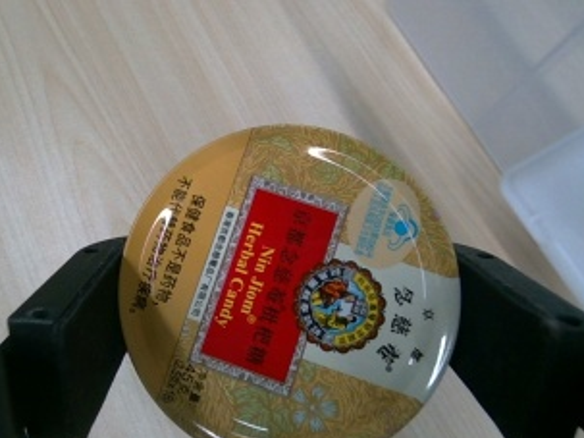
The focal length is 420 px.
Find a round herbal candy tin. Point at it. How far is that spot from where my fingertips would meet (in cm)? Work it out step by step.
Where the fingertips would meet: at (271, 255), depth ~ 11.2 cm
Round herbal candy tin: at (292, 288), depth ~ 7.3 cm
Forward = object depth - fingertip depth = 7.3 - 11.2 = -3.9 cm
Right of the fingertips ~ 0.0 cm
Down from the fingertips ~ 0.3 cm
Straight-line distance = sqrt(forward**2 + right**2 + down**2) = sqrt((-3.9)**2 + 0.0**2 + 0.3**2) = 3.9 cm
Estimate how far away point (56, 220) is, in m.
0.185
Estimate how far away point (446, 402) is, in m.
0.165
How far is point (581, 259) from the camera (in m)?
0.123
